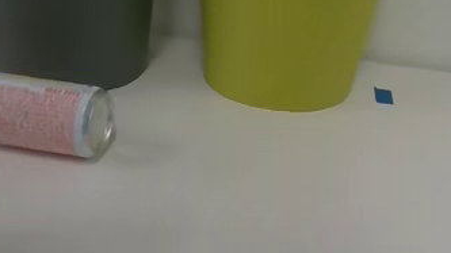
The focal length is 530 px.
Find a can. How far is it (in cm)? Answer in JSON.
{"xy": [86, 122], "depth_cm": 36.7}
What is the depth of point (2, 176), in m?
0.36
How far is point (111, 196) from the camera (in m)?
0.36
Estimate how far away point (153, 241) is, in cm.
32.3
